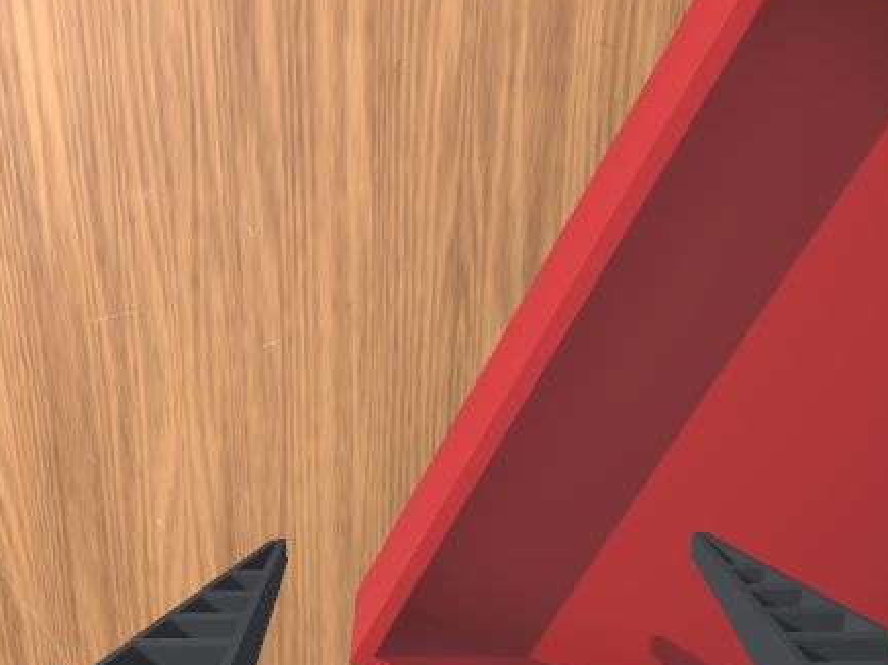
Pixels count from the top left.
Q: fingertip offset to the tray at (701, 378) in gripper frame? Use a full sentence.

The three-part move needed to put the fingertips on the tray at (701, 378) is 9.0 cm to the right, 1.4 cm up and 9.3 cm forward.

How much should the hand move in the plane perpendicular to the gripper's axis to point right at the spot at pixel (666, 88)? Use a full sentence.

The horizontal and vertical correction to target the spot at pixel (666, 88) is 5.7 cm to the right and 11.5 cm up.

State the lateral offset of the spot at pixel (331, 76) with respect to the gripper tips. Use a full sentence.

Taken left-right from the claw, the spot at pixel (331, 76) is located 4.9 cm to the left.

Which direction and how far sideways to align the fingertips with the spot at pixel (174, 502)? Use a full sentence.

The off-center distance of the spot at pixel (174, 502) from the gripper centerline is 11.8 cm to the left.

